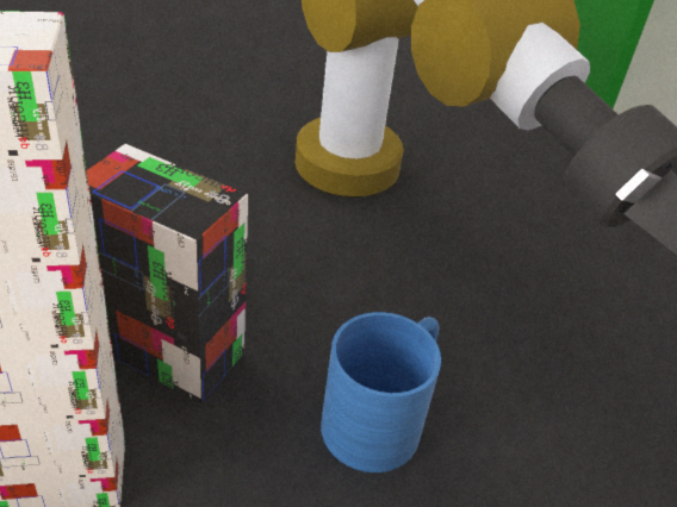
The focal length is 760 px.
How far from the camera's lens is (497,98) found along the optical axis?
0.56 m

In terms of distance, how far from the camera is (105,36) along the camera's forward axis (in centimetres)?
100.2

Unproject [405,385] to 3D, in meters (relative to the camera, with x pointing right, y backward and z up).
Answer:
(0.051, -0.580, -0.100)

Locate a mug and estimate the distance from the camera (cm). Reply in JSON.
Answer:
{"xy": [385, 367], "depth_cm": 58.1}

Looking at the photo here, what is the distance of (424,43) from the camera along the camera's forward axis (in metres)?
0.58

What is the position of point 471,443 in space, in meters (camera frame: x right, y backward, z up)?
(0.100, -0.576, -0.143)

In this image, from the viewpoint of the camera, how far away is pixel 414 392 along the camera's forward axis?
496mm

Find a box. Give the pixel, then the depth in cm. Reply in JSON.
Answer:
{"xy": [171, 268], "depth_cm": 49.8}

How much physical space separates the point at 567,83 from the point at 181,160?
430mm

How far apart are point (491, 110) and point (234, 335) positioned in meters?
0.52

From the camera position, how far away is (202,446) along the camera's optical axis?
0.55 meters

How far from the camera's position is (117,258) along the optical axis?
0.52 meters

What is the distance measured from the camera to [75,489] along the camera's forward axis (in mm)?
486

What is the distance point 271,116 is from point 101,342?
0.51 m

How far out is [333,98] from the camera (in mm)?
747
